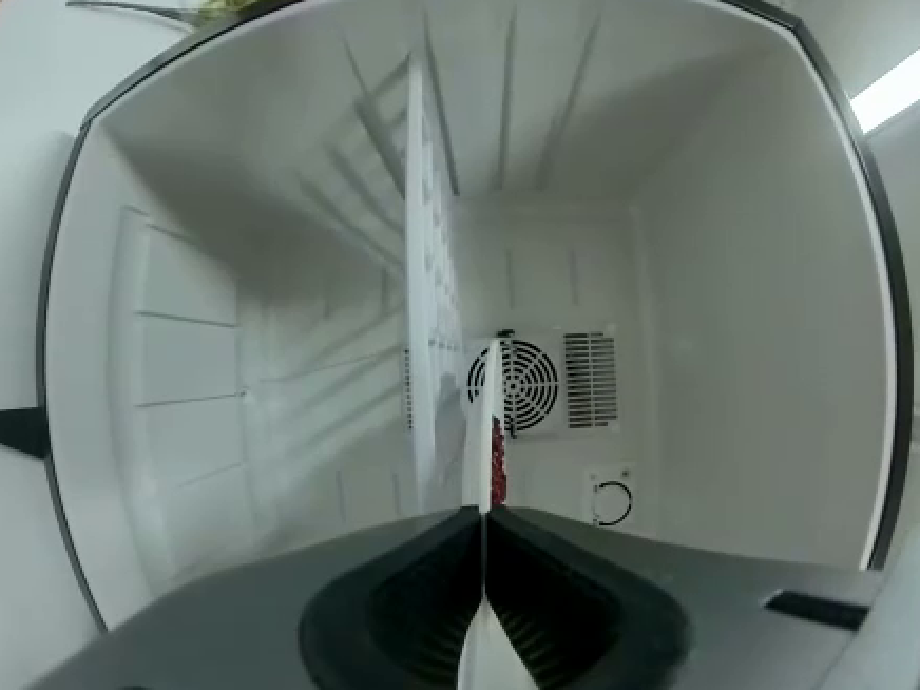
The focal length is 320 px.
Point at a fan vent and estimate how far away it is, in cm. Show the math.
Pixel: (589, 355)
Edge pixels: (588, 335), (593, 428)
Span in pixels = √((593 - 588)² + (428 - 335)²) = 93 px
Physical span ≈ 8.4 cm
Distance from the camera = focal length · physical span / span in pixels = 320 · 8.4 / 93 = 28.9 cm
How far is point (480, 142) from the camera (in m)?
0.189
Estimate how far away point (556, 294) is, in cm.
27.5
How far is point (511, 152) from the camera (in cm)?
20.1
